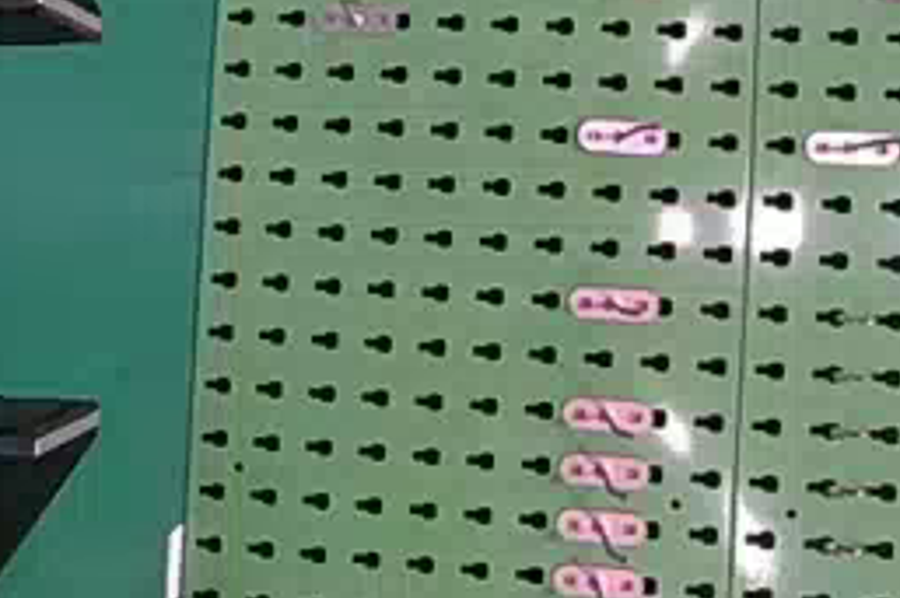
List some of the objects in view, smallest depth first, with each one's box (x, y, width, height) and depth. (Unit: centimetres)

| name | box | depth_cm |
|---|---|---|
| pink hook plate | [560, 455, 91, 38] | 69.8 |
| pink hook plate | [557, 511, 91, 38] | 69.8 |
| pink hook plate | [564, 399, 91, 35] | 69.9 |
| pink hook plate | [567, 287, 95, 38] | 70.1 |
| pink hook plate | [578, 119, 94, 38] | 70.6 |

